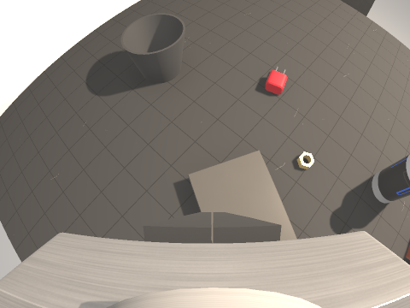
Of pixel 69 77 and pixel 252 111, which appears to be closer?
pixel 252 111

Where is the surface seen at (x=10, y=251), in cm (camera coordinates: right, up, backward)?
(-121.4, -59.6, -104.0)

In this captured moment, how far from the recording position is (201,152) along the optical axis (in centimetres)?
30.8

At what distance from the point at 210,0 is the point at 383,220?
1.707ft

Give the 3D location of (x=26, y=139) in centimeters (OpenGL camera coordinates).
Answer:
(-30.8, 2.5, -32.8)

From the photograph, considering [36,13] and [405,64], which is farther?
[405,64]

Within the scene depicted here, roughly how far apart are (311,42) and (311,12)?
113 mm

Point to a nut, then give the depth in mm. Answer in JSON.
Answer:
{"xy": [308, 157], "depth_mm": 295}

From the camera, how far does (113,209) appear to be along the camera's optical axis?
283 mm

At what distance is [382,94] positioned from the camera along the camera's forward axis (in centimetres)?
33.8

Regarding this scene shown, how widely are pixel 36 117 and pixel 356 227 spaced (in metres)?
0.53

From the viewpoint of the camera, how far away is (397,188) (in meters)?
0.23

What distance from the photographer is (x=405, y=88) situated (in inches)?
13.58

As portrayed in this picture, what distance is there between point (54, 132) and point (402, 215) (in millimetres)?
556

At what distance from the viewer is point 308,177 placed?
0.29 m

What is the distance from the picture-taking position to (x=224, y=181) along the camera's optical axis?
270 mm

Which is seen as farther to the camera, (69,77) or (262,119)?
(69,77)

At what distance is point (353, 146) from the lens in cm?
30.3

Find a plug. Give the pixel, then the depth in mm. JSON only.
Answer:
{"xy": [276, 82], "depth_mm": 321}
